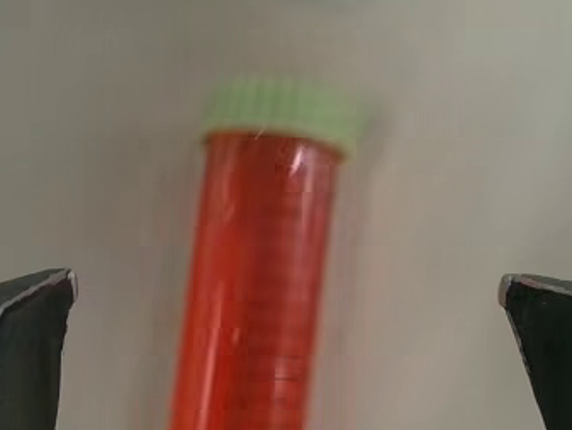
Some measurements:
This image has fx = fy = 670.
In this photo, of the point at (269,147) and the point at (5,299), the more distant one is the point at (269,147).
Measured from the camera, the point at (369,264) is 0.164 meters away.
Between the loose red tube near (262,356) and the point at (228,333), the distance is 0.008 meters.
